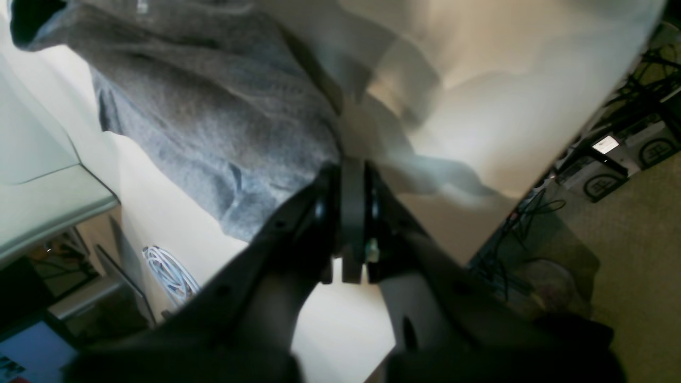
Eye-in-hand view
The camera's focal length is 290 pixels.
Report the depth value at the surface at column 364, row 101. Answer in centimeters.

About 13.4 centimeters

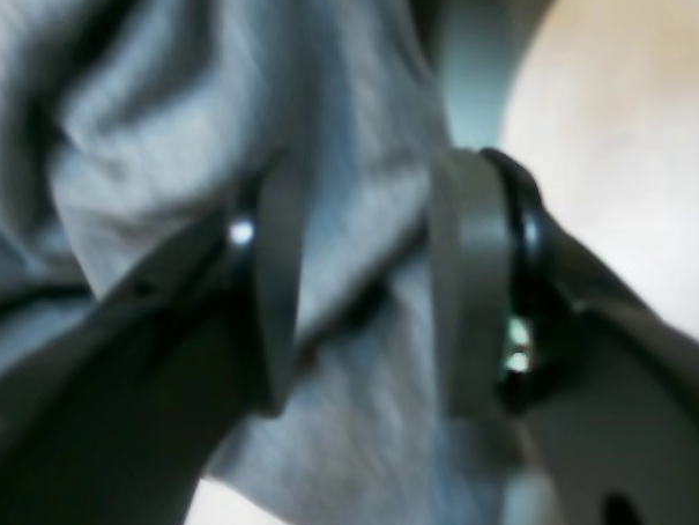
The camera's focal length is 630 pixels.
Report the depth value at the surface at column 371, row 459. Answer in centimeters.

About 16.9 centimeters

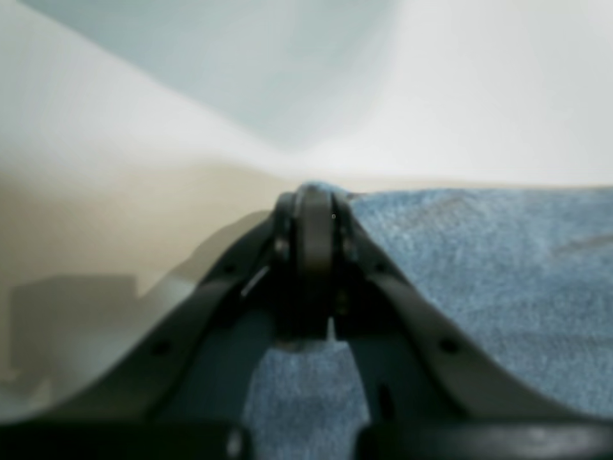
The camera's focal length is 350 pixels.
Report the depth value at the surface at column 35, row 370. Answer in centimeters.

About 14.8 centimeters

